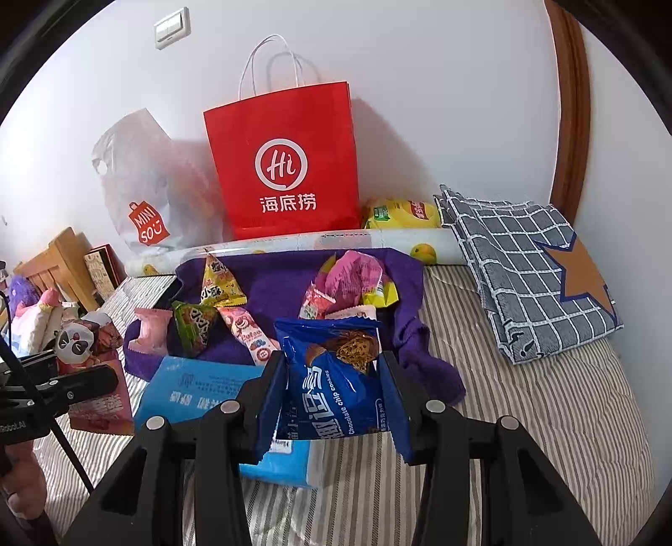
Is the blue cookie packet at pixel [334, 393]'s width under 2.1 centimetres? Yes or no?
No.
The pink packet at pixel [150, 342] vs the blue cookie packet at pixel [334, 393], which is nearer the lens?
The blue cookie packet is nearer.
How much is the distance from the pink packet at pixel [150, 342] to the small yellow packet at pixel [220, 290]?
Roughly 12.0 centimetres.
